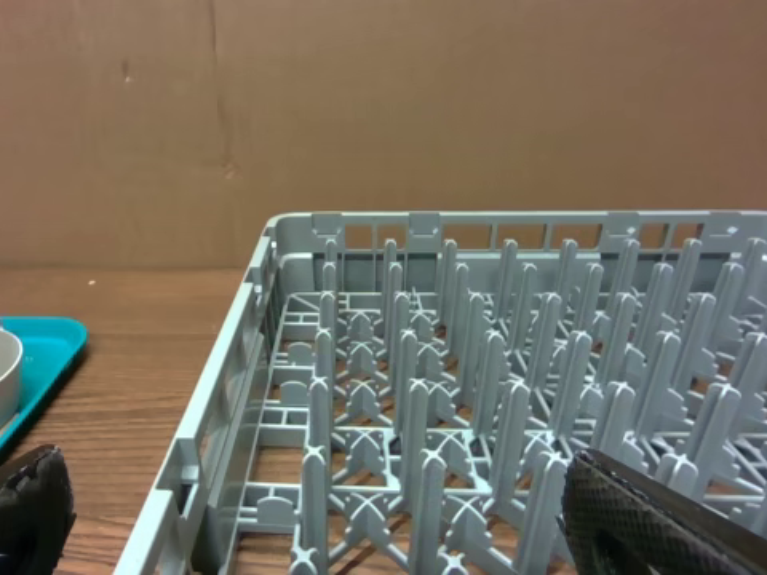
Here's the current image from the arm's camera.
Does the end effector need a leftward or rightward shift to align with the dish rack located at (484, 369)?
right
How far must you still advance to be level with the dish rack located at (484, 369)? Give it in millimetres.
206
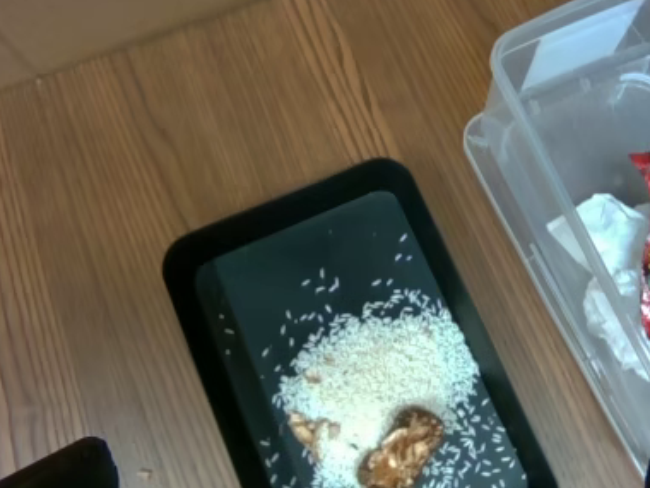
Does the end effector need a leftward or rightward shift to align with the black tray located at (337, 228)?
left
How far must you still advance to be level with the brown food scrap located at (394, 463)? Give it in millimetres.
214
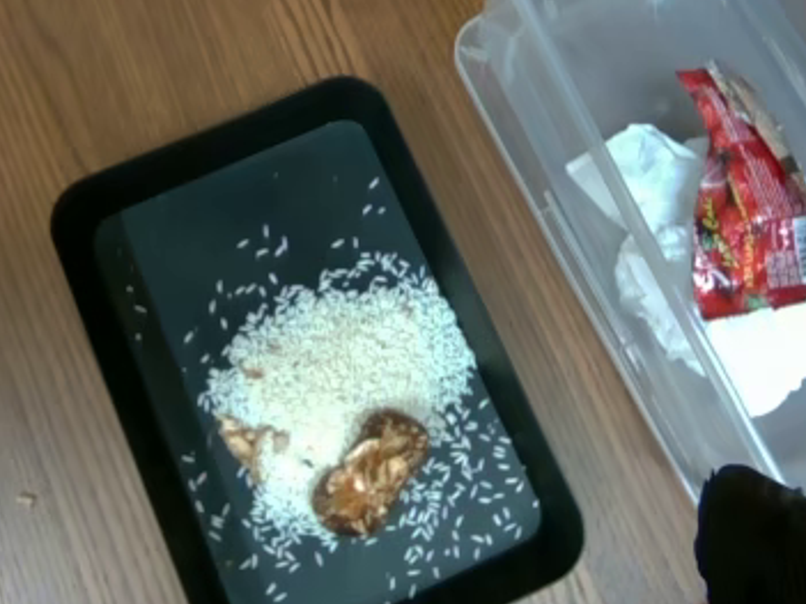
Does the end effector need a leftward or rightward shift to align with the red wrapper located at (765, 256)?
right
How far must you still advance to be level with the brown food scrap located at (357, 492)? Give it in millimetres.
212
